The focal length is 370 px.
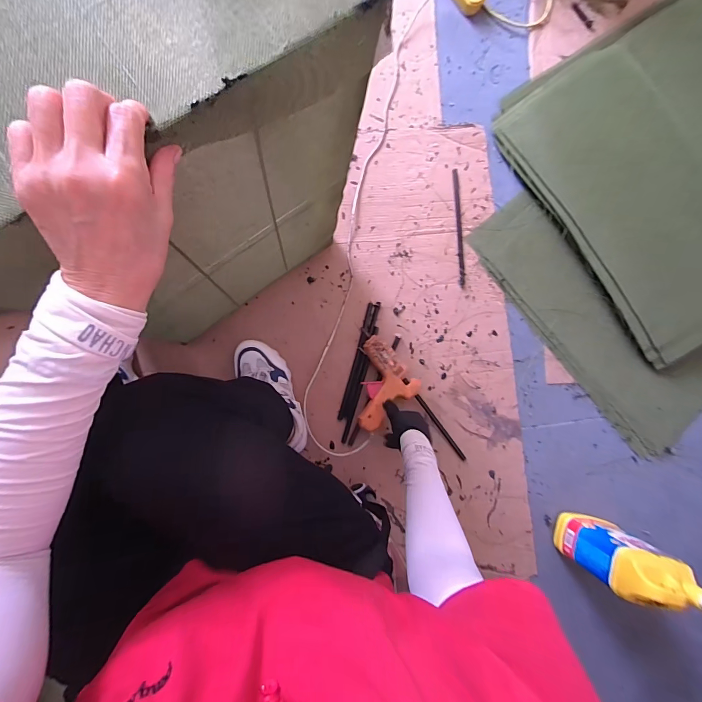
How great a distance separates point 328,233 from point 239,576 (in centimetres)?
61.6

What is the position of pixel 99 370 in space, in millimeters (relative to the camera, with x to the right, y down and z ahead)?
(-174, 13, 255)

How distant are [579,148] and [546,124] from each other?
93mm

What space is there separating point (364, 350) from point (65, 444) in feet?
1.93

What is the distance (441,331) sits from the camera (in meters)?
0.85

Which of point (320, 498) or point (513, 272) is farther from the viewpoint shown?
point (513, 272)

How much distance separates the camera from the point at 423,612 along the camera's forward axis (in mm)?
327

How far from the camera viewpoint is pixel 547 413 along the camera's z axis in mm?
875

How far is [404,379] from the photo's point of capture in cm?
80.7

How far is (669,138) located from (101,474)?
1221 millimetres

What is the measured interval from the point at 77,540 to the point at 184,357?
0.47 metres

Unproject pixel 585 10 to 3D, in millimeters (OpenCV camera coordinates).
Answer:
(582, -845, 915)

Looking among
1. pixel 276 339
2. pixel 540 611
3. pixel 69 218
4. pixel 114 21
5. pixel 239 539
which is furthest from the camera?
pixel 276 339

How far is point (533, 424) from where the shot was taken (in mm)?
881

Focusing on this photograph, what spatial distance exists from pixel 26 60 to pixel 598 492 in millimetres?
1211

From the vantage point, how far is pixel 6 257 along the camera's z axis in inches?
9.90

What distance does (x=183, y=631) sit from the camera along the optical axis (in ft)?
0.91

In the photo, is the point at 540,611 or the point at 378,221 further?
the point at 378,221

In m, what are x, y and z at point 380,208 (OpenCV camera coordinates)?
(0.068, -0.325, 0.843)

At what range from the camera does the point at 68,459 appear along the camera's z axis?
28.0 cm

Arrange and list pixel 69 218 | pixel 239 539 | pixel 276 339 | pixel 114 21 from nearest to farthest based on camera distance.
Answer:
pixel 69 218
pixel 114 21
pixel 239 539
pixel 276 339

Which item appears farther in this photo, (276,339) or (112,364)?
(276,339)

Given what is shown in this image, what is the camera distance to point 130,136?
21.6cm
